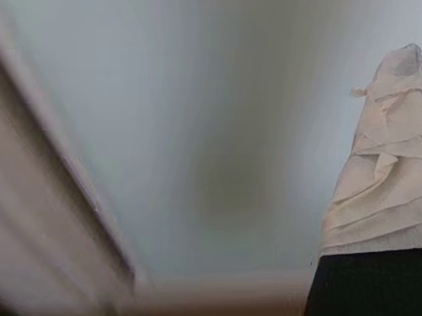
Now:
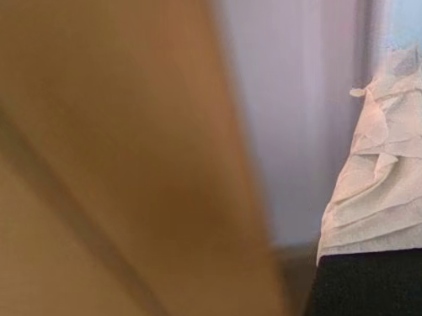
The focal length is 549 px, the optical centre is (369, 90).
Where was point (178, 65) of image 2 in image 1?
out of view
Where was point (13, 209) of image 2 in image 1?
out of view
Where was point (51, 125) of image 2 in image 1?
out of view
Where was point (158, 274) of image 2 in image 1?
out of view
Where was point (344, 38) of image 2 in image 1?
out of view
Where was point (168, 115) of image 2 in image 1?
out of view
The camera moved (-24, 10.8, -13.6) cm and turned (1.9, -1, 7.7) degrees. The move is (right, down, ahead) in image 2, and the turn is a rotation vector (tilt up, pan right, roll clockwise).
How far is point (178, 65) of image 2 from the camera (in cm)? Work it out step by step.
In image 1: out of view, so can't triangulate
Depth ≈ 33.7 cm
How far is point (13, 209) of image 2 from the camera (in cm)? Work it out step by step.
In image 1: out of view, so can't triangulate
Depth ≈ 41.5 cm
